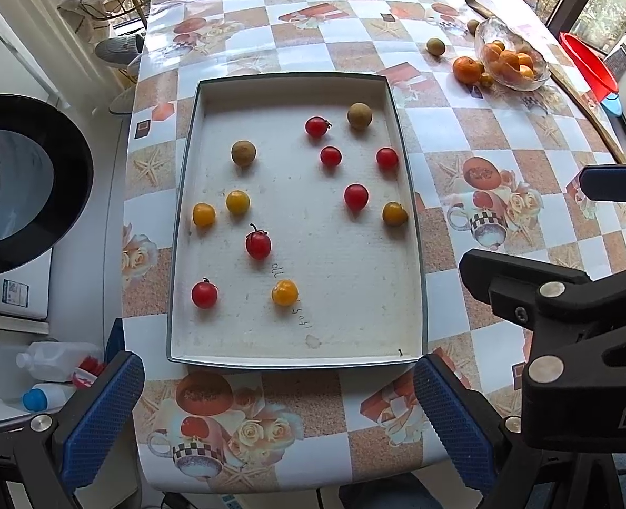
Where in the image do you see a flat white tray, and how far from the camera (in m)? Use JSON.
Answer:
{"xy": [399, 154], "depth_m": 0.304}

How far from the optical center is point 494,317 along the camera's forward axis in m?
0.284

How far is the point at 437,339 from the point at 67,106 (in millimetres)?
1563

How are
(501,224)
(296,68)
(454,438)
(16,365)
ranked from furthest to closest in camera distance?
1. (16,365)
2. (296,68)
3. (501,224)
4. (454,438)

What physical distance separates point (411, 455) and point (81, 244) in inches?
40.66

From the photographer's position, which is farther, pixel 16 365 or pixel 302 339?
pixel 16 365

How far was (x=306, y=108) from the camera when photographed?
1.097ft

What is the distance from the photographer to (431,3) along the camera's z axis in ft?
1.368

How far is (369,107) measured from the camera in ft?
1.113

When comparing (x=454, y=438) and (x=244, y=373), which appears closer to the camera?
(x=454, y=438)

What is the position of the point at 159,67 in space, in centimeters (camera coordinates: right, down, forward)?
(-20.4, -26.1, 35.7)

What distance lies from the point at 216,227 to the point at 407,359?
0.206m

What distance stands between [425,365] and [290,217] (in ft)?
0.704

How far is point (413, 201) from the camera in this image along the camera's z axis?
0.277 metres

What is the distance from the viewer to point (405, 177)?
0.957 ft

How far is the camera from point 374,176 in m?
0.314

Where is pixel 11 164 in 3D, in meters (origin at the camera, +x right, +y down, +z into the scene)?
(-0.790, -0.252, 0.559)

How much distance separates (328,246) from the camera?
0.959 ft
